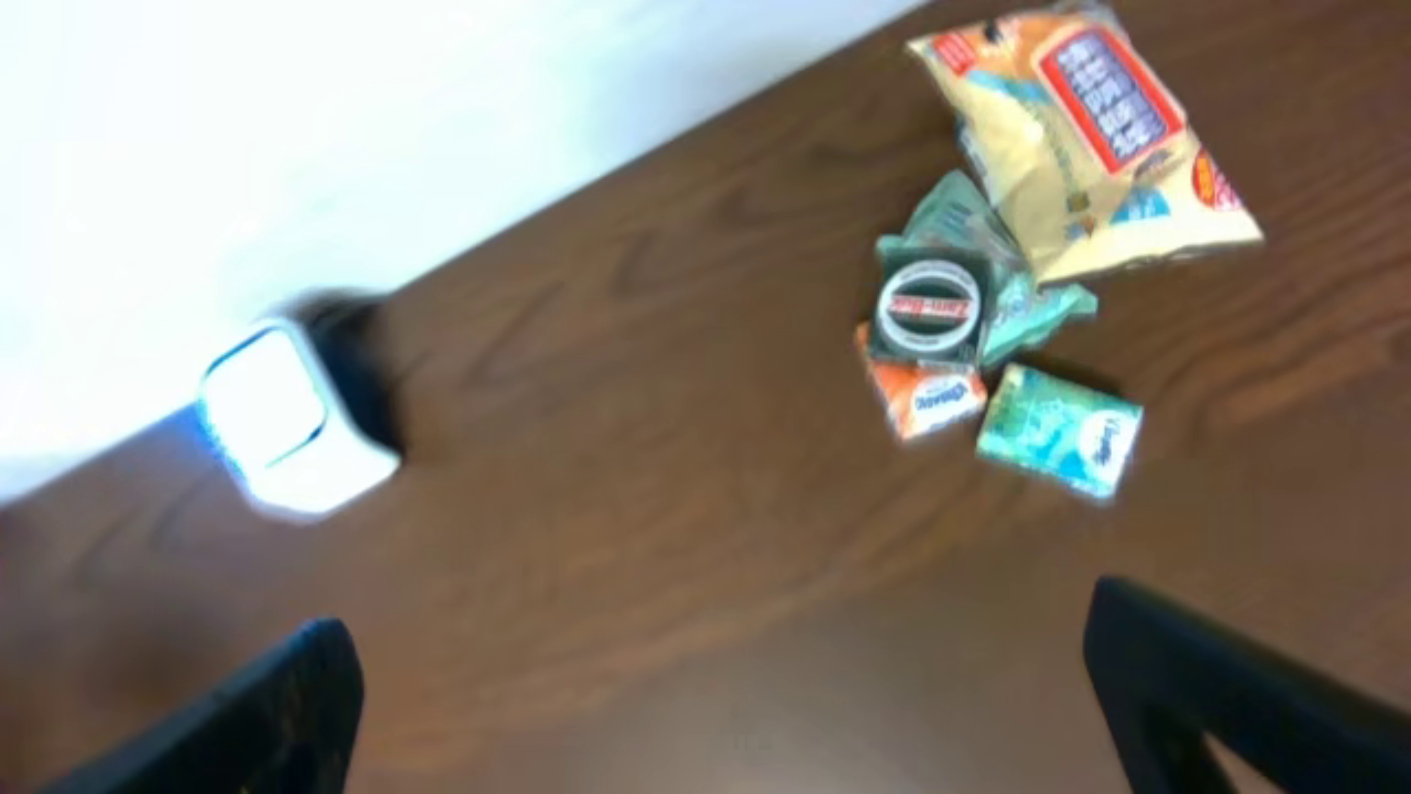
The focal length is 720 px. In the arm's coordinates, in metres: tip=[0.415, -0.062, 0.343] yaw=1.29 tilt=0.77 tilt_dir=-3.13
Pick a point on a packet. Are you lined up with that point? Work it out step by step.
Packet: at (1061, 428)
Where the gripper would land if lowered straight down: (862, 627)
Offset right in the image ≈ 0.115 m
Offset up in the image ≈ 0.104 m
Image right, in the arm's axes = (cos(yaw), sin(yaw)) = (cos(1.29), sin(1.29)) = (0.277, 0.961)
Image up, in the arm's axes = (-sin(yaw), cos(yaw)) = (-0.961, 0.277)
Move = offset right × image right + offset up × image up = 0.115 × (0.277, 0.961) + 0.104 × (-0.961, 0.277) = (-0.068, 0.139) m
Target = tip + move = (0.415, -0.062) + (-0.068, 0.139) = (0.347, 0.077) m
Length of the move = √((-0.068)² + 0.139²) = 0.155 m
Lined up (within 0.02 m)? 0.155 ≥ 0.02, so no
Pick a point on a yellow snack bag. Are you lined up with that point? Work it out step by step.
Yellow snack bag: at (1110, 190)
Where the gripper would land if lowered straight down: (862, 627)
Offset right in the image ≈ 0.151 m
Offset up in the image ≈ 0.230 m
Image right, in the arm's axes = (cos(yaw), sin(yaw)) = (cos(1.29), sin(1.29)) = (0.277, 0.961)
Image up, in the arm's axes = (-sin(yaw), cos(yaw)) = (-0.961, 0.277)
Move = offset right × image right + offset up × image up = 0.151 × (0.277, 0.961) + 0.230 × (-0.961, 0.277) = (-0.179, 0.209) m
Target = tip + move = (0.415, -0.062) + (-0.179, 0.209) = (0.236, 0.147) m
Length of the move = √((-0.179)² + 0.209²) = 0.275 m
Lined up (within 0.02 m)? 0.275 ≥ 0.02, so no
